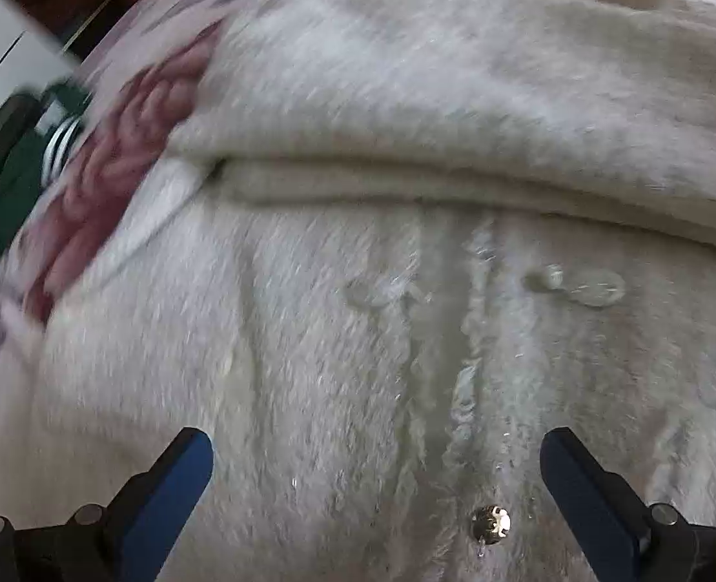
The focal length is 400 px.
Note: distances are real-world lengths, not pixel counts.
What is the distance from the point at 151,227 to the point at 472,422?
21.2 centimetres

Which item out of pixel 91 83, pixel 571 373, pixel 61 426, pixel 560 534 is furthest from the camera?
pixel 91 83

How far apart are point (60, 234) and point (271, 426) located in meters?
0.318

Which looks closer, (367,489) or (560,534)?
(560,534)

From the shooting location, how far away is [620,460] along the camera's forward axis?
0.363ft

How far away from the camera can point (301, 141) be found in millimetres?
192

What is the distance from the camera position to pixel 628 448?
0.366ft

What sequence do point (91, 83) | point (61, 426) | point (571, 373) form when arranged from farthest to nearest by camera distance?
point (91, 83) > point (61, 426) > point (571, 373)

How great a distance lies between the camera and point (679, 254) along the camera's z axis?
0.433 feet

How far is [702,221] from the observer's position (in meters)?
0.117

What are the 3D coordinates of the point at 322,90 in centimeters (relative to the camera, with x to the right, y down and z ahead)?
(-1.9, -10.5, 18.9)

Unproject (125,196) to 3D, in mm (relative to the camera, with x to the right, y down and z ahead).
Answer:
(-193, -80, 283)

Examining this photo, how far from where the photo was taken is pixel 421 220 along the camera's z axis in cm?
18.0

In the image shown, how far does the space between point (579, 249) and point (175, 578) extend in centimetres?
24.1

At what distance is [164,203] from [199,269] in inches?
2.22

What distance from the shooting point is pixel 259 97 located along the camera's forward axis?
20.1 centimetres

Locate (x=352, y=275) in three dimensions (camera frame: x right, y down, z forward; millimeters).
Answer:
(-2, -7, 178)

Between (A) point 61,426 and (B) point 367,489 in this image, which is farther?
(A) point 61,426

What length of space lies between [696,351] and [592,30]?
18.0 centimetres

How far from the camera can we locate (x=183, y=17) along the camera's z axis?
44.8 cm

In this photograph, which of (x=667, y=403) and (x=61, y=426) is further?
(x=61, y=426)

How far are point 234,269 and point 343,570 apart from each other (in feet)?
0.494

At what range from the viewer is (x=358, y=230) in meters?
0.188
